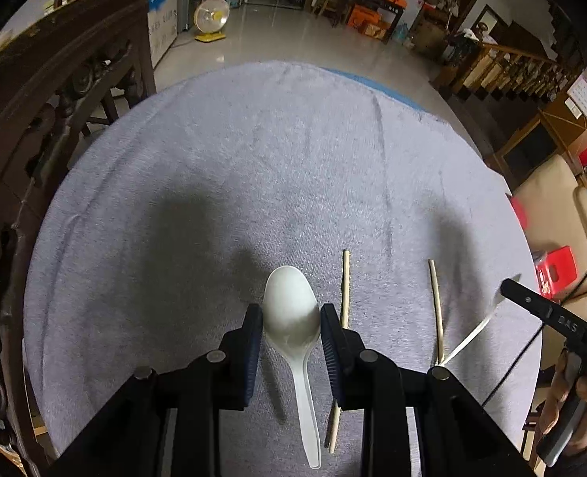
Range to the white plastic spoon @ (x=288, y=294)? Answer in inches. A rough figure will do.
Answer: Roughly 5 inches.
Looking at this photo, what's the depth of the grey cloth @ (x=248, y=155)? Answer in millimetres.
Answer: Depth: 257 millimetres.
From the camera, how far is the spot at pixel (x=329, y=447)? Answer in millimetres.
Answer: Somewhere near 154 millimetres.
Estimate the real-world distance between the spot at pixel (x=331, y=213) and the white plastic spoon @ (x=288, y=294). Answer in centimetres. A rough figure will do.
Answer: 15 centimetres or so.
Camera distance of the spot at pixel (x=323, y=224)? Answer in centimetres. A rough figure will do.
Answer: 24 centimetres.
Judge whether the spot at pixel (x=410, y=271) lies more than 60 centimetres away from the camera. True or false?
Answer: False.
